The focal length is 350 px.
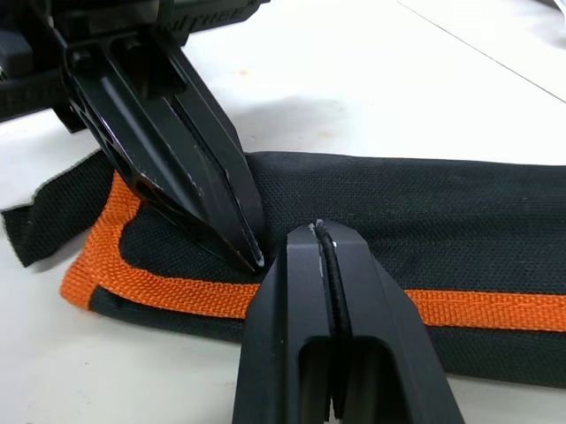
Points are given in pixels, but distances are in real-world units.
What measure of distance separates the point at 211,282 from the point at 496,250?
0.282 ft

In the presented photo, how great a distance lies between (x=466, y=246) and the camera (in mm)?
106

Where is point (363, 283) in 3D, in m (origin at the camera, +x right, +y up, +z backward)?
(0.015, -0.014, -0.066)

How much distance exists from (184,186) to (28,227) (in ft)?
0.202

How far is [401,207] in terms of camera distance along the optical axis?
0.365ft

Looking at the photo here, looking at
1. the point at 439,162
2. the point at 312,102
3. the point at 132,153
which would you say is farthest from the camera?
the point at 312,102

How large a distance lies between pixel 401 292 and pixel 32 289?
0.362 ft

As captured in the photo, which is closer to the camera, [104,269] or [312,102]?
[104,269]

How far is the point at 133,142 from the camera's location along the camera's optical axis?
0.095m

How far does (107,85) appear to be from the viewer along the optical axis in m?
0.099

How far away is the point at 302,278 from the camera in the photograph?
6.8 cm

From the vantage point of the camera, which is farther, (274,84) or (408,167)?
(274,84)

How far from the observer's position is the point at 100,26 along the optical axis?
9.8cm

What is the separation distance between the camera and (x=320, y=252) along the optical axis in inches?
3.01

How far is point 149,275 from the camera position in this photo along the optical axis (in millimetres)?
103

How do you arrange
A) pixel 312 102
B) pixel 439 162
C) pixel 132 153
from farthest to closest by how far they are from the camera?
pixel 312 102, pixel 439 162, pixel 132 153

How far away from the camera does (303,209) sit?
11.1cm

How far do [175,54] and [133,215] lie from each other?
0.054 m

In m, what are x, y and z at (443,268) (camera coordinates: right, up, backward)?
(0.047, -0.018, -0.102)

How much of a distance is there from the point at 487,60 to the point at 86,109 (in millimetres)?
231

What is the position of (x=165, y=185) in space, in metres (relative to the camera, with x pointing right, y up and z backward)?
(-0.031, 0.006, -0.094)

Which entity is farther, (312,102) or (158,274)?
(312,102)
